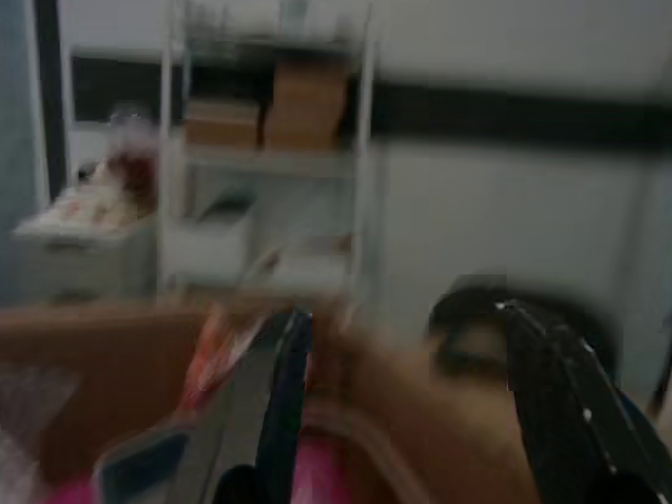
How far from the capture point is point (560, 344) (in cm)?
8.3

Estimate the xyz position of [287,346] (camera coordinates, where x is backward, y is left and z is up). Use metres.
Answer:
(-0.087, 0.009, -0.017)

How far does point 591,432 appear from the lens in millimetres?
69

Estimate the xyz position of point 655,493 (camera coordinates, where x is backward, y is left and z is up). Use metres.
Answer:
(-0.062, -0.042, -0.031)

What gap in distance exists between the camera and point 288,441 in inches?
3.10

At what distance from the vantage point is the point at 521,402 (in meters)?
0.090

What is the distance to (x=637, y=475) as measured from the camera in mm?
64

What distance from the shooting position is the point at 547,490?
0.078 m

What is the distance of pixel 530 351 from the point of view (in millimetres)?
89

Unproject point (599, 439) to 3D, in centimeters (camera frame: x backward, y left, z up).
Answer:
(-6.7, -3.7, -2.6)

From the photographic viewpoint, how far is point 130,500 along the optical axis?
0.226 metres

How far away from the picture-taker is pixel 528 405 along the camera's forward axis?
87 mm
